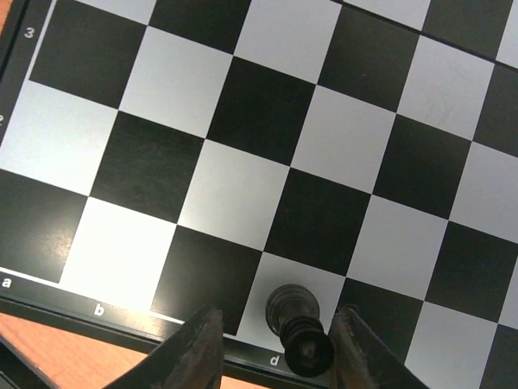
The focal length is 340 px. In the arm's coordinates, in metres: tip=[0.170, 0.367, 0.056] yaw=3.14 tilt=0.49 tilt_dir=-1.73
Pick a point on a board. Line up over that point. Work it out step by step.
Board: at (217, 153)
Spot straight below the gripper: (280, 326)
Gap right in the picture ≈ -0.020 m
Gap up in the picture ≈ 0.054 m
Picture right, in the arm's axes = (cos(yaw), sin(yaw)) = (cos(3.14), sin(3.14)) = (-1.000, 0.002)
Picture up, in the arm's axes = (-sin(yaw), cos(yaw)) = (-0.002, -1.000)
Move = gap right · picture right + gap up · picture up = -0.020 · (-1.000, 0.002) + 0.054 · (-0.002, -1.000) = (0.020, -0.054) m
Goal = tip + move = (0.170, 0.367) + (0.020, -0.054) = (0.190, 0.313) m
Length of the move = √(0.020² + (-0.054)²) = 0.058 m
Lined up before the move (within 0.02 m)? 0.058 ≥ 0.02, so no
